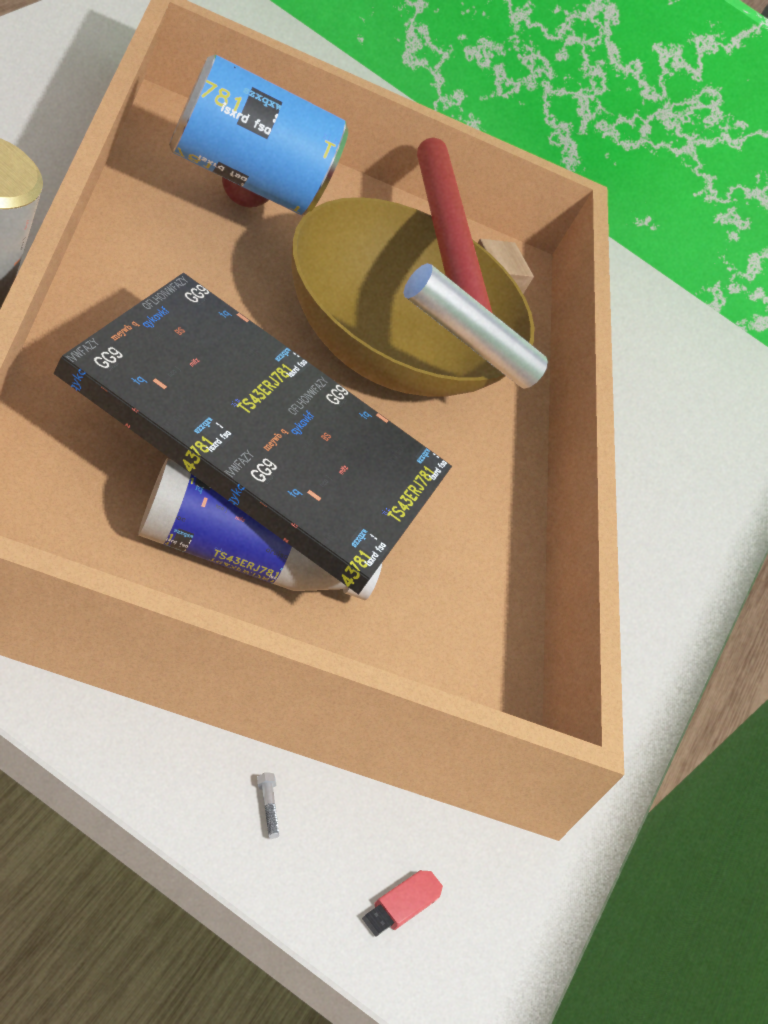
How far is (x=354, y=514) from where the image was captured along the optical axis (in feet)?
2.755

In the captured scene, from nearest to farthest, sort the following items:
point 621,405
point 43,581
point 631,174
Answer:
point 43,581 → point 621,405 → point 631,174

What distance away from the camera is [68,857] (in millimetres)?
1705

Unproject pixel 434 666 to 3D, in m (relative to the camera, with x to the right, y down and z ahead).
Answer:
(0.031, 0.094, 0.871)

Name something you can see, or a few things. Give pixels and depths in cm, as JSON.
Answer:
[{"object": "bolt", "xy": [269, 802], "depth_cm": 75.4}, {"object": "bowl", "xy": [370, 302], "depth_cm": 108.0}]

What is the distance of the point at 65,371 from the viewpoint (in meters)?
0.814

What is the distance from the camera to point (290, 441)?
0.859m

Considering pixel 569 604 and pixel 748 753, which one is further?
pixel 748 753

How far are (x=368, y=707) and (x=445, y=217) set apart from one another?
0.435 meters

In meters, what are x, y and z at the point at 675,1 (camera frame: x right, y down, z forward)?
(0.239, -0.419, 1.172)

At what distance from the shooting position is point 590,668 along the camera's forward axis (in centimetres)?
83.6

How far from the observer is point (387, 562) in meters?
0.913

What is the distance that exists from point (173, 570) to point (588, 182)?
22.00 inches

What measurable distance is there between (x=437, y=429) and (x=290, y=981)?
0.428 metres

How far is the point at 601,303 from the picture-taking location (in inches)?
42.54

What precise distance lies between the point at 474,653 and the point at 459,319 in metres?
0.217

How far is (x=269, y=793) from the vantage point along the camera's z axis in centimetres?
75.8

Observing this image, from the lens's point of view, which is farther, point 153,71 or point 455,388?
point 153,71
